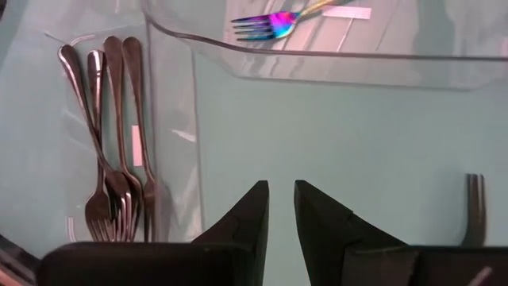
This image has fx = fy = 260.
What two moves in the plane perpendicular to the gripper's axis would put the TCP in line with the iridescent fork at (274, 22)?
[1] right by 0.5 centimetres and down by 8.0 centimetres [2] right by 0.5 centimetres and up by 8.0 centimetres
2
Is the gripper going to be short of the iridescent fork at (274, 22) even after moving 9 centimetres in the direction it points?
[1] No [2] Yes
2
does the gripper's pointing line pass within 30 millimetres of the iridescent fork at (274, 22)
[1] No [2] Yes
1
